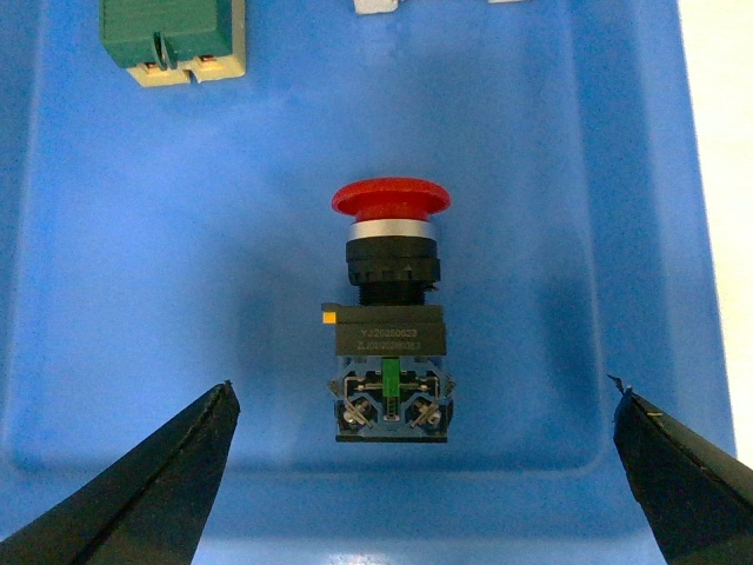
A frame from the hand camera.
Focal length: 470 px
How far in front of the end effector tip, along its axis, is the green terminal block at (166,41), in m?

0.098m

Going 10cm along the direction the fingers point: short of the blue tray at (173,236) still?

No

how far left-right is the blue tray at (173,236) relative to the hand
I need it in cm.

Left 8.4cm

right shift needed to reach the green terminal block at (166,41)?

No

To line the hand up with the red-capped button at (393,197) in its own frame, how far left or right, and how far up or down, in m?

Left 0.004m / up 0.025m

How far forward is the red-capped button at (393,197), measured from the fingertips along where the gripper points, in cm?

5.1cm

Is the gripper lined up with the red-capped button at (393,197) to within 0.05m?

Yes

